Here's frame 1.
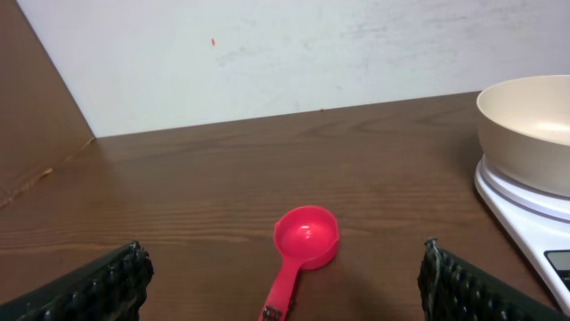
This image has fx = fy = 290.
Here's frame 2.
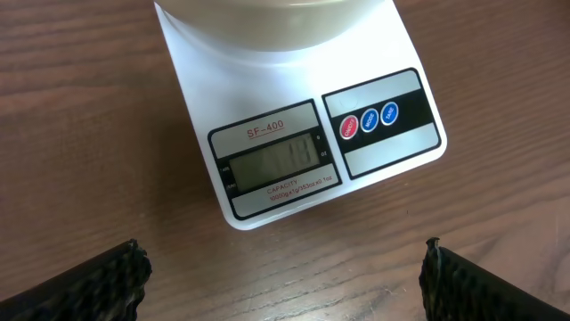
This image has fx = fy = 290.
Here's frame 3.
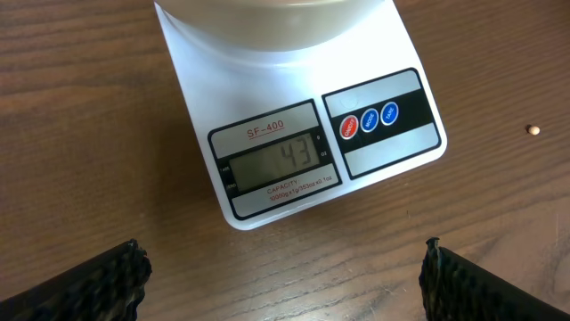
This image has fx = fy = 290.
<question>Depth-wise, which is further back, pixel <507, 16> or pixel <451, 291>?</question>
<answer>Pixel <507, 16>.</answer>
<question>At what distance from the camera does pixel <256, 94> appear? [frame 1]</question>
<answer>Around 23.8 in.</answer>
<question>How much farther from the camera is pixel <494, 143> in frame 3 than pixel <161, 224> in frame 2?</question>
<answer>1.2 in.</answer>
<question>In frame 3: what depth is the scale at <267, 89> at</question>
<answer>Around 6.8 in.</answer>
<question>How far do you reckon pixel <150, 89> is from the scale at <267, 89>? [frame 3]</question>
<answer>Around 3.2 in.</answer>
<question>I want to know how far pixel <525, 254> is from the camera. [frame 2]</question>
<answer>Around 7.7 in.</answer>
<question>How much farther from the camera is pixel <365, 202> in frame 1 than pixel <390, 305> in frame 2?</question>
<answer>6.6 in.</answer>
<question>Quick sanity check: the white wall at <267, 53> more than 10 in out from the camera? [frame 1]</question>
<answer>Yep.</answer>
